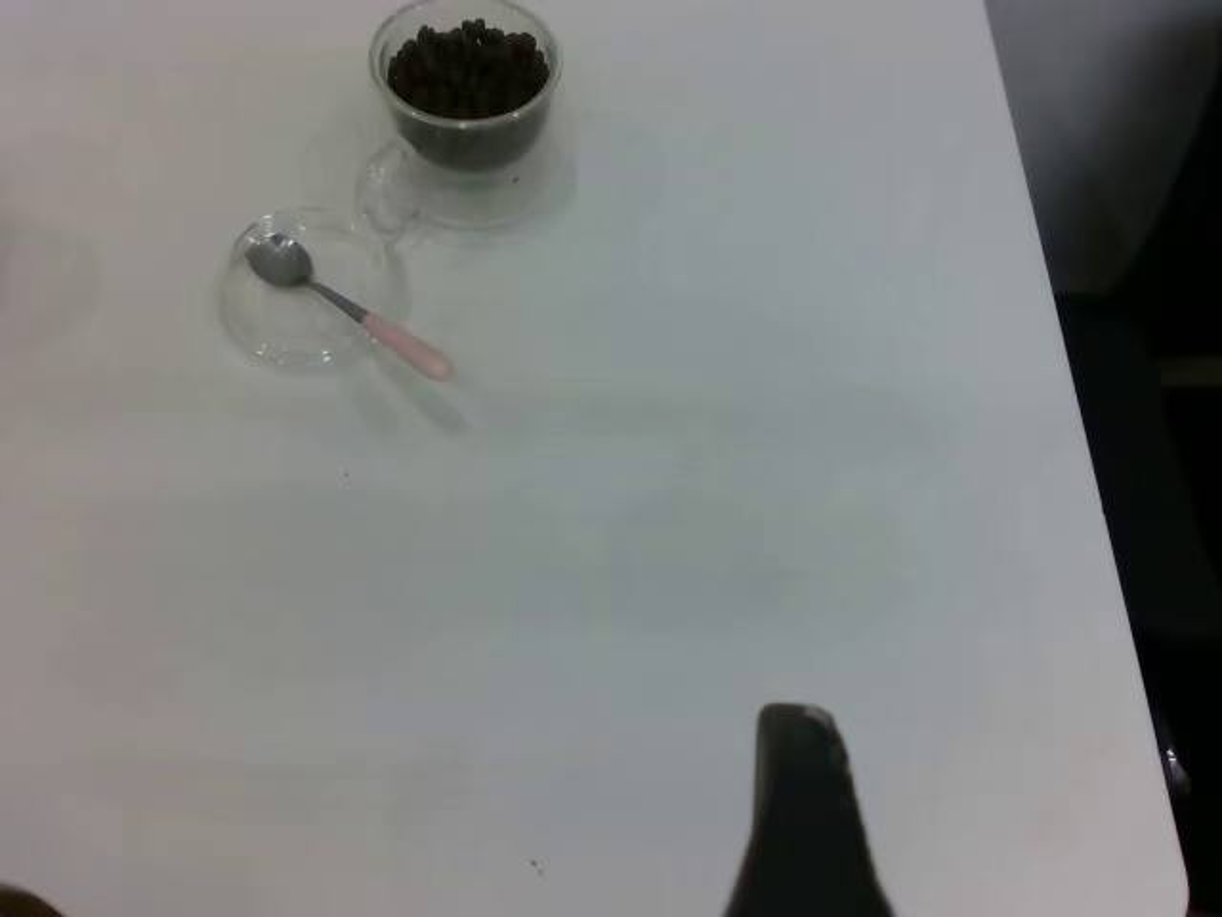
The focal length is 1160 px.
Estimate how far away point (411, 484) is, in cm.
50.8
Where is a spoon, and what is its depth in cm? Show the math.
Position in the image: (277, 256)
Endpoints: (253, 244), (452, 362)
Apparent span = √((452 − 253)² + (362 − 244)²) = 231 px
True span ≈ 11.5 cm
Distance = focal length × true span ÷ apparent span = 1160 × 11.5 ÷ 231 = 57.7 cm
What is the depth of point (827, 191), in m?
0.599
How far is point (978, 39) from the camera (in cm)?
65.8
